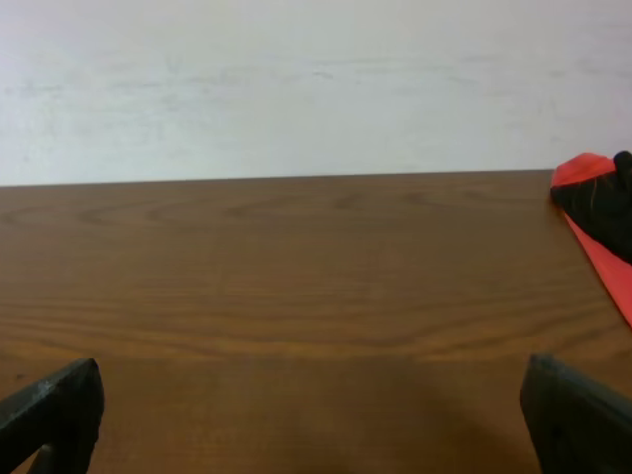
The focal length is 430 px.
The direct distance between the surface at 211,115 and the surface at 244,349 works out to 354 mm.
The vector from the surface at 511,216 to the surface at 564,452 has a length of 452 mm.
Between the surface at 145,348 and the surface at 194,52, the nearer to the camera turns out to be the surface at 145,348.
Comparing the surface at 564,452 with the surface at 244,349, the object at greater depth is the surface at 244,349.
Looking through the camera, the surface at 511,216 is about 494 mm away.
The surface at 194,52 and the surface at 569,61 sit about 465 mm from each other.
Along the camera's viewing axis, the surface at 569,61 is 526 mm out.
